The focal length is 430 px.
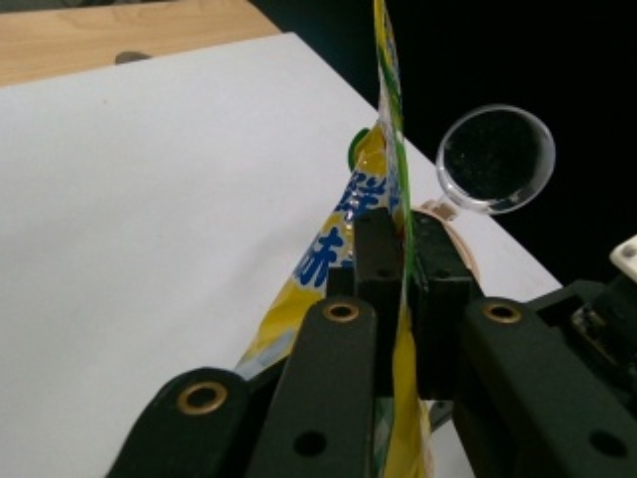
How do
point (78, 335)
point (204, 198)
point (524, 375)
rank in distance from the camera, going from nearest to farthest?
point (524, 375) → point (78, 335) → point (204, 198)

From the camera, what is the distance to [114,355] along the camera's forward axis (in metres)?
0.246

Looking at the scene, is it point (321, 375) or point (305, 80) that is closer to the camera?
point (321, 375)

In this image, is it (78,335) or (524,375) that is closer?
(524,375)

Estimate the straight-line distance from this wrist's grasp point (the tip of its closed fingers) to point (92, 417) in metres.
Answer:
0.194

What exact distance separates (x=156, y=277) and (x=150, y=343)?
0.044 meters

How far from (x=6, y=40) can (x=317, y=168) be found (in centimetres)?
27.2

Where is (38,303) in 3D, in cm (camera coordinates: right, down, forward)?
(-15.0, 3.5, 24.3)

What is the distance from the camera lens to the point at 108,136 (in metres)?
0.330

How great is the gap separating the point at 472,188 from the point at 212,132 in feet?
0.744

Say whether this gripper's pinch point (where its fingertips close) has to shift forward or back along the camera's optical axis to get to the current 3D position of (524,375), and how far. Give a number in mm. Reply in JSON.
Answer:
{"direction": "back", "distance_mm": 54}

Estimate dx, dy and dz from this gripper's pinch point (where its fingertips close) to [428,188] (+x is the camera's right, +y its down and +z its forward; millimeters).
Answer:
(116, -64, 404)

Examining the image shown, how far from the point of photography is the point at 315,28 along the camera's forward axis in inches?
26.20

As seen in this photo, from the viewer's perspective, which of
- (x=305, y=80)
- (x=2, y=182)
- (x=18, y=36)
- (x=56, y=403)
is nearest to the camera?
(x=56, y=403)

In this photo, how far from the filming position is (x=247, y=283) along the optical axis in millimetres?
315

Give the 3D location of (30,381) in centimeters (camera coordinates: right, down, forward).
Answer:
(-14.0, 7.0, 22.1)

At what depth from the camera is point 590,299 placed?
0.222m

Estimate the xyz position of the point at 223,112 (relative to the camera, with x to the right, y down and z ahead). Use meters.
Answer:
(-0.087, -0.118, 0.410)

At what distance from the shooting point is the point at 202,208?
333 mm

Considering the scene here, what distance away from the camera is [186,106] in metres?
0.389

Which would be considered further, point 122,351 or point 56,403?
point 122,351

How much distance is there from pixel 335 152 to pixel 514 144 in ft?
0.686

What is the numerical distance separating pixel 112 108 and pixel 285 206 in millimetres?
154

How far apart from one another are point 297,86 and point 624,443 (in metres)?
0.499

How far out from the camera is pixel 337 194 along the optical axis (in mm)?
424

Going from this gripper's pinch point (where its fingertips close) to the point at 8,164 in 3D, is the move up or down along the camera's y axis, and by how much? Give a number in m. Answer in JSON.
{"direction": "up", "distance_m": 0.048}

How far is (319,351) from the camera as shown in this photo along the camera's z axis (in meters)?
0.065
